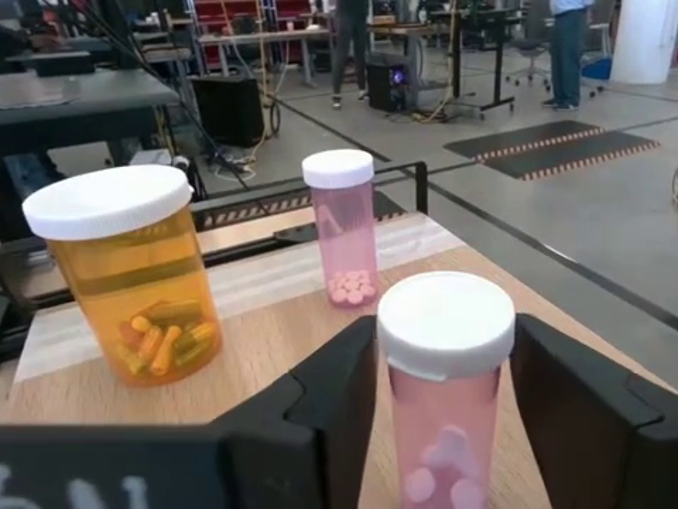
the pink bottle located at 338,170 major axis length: 6.5cm
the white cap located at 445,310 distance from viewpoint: 8.9cm
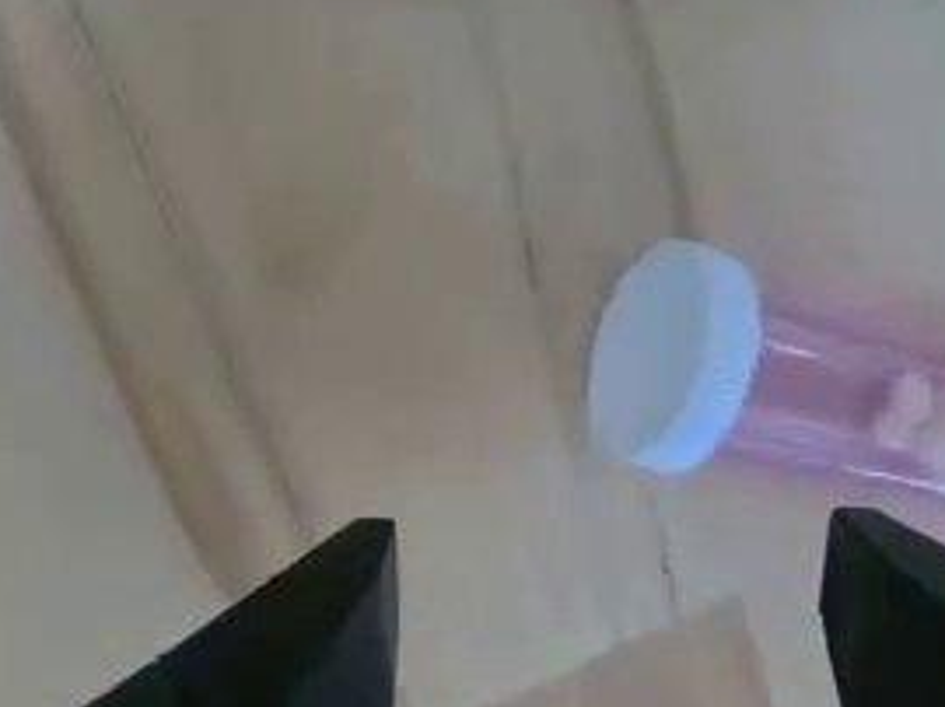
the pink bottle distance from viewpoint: 15.5cm
